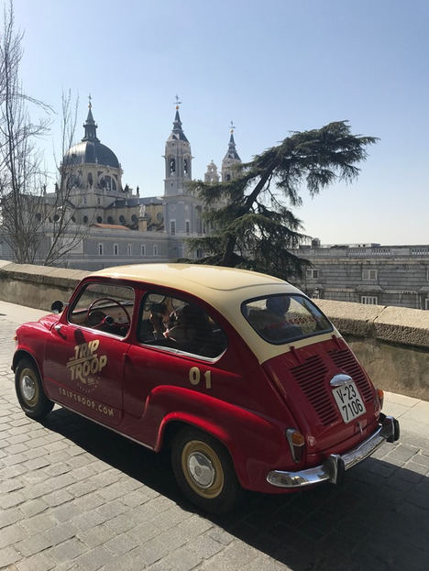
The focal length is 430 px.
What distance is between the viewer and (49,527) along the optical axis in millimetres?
2891

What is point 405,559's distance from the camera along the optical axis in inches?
103

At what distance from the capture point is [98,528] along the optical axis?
2885 mm

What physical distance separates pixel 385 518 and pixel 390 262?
43064mm

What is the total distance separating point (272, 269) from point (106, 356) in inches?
659

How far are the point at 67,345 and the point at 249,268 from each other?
15787 millimetres

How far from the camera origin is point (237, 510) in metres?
3.14

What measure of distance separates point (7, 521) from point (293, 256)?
18.8 meters

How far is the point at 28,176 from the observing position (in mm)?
14477

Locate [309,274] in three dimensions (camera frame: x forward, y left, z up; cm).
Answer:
(4731, -1037, 120)

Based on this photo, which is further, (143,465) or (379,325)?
(379,325)

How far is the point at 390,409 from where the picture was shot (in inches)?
197

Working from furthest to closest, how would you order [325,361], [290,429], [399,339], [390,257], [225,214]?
1. [390,257]
2. [225,214]
3. [399,339]
4. [325,361]
5. [290,429]

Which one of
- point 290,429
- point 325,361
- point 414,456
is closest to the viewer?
point 290,429

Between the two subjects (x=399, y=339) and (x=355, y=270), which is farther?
(x=355, y=270)

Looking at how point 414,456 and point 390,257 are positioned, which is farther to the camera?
point 390,257

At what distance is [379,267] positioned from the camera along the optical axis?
43.4 m

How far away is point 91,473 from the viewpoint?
11.8ft

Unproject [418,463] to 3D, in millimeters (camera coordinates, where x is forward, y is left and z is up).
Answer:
(3832, -1805, -1574)

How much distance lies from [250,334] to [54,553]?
1.82 m

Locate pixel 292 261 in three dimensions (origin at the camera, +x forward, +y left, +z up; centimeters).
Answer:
(2073, -375, 114)

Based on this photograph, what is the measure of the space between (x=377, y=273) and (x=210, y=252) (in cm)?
2805

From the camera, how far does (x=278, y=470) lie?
2682 millimetres
